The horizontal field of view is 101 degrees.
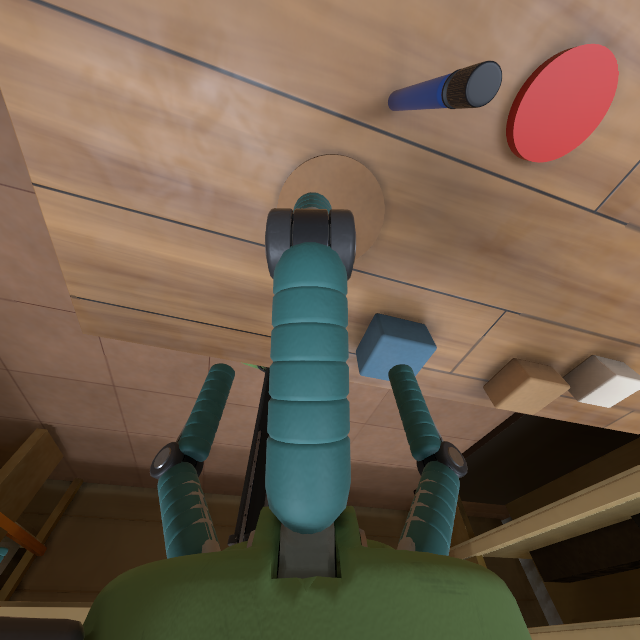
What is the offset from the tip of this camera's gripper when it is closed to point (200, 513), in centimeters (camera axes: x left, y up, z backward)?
(3.5, -5.8, 4.6)

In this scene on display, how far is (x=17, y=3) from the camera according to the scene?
0.545ft

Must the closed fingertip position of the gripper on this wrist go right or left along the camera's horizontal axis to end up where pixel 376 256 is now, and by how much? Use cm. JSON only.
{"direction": "right", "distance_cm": 6.3}

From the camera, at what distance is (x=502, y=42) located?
0.591ft

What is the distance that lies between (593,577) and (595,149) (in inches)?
126.99

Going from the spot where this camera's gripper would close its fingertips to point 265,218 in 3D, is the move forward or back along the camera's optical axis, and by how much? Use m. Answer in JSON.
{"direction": "forward", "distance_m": 0.117}

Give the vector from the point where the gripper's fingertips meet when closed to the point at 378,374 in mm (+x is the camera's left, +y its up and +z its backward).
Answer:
(-76, -61, -189)

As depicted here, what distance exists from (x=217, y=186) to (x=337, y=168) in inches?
4.18

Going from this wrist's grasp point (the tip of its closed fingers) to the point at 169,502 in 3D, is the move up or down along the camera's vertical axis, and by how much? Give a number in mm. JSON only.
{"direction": "down", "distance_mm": 57}

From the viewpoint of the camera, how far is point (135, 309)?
312 millimetres

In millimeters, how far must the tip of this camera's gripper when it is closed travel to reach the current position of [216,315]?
223

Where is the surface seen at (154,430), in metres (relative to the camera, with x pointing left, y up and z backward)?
(1.207, -0.806, -1.917)

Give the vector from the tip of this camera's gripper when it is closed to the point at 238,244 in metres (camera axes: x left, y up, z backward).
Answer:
(0.078, 0.082, -0.132)

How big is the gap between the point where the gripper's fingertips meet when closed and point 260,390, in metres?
1.62

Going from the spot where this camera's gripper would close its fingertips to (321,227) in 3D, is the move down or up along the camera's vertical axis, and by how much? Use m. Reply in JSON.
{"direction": "up", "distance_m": 0.022}

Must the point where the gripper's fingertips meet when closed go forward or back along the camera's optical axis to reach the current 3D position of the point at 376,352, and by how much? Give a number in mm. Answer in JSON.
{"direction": "forward", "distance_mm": 166}

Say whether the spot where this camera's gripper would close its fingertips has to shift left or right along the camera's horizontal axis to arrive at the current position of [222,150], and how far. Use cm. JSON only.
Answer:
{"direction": "left", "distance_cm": 7.6}

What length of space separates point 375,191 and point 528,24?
135 millimetres

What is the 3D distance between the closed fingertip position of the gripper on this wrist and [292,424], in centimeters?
9.5

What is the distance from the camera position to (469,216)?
251 millimetres
